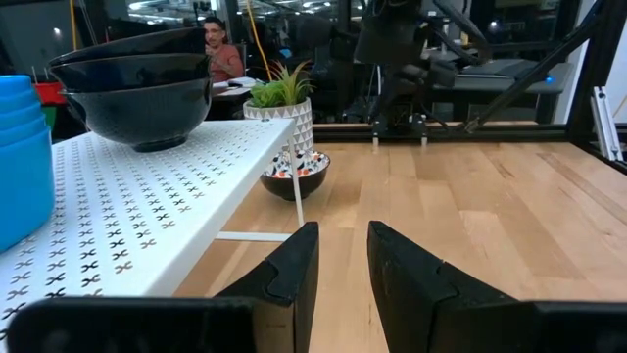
Q: How far do the arm's fingertips sit from the blue bowl at 26,184 in cm? Number only.
A: 15.8
